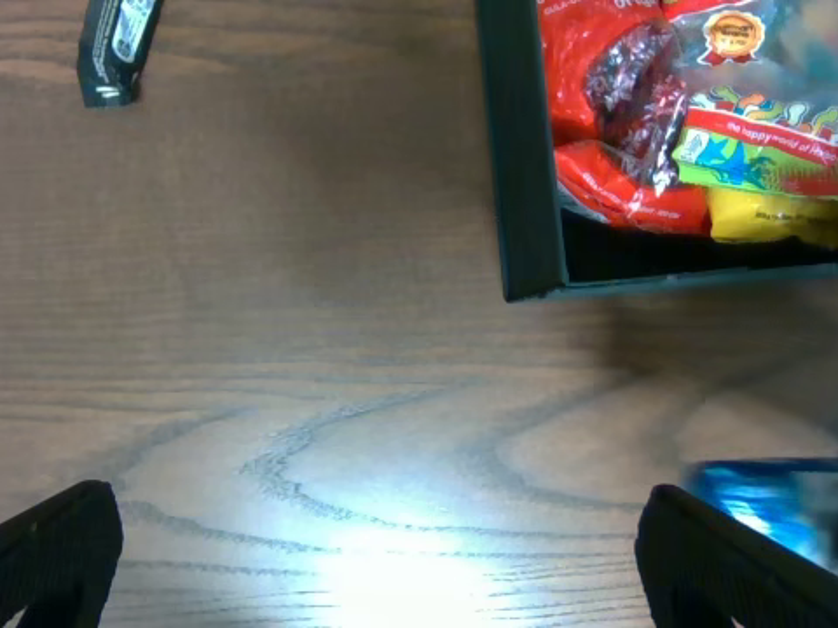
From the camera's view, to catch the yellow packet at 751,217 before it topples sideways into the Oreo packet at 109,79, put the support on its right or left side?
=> Left
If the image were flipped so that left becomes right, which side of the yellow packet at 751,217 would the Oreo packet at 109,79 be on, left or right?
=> Right
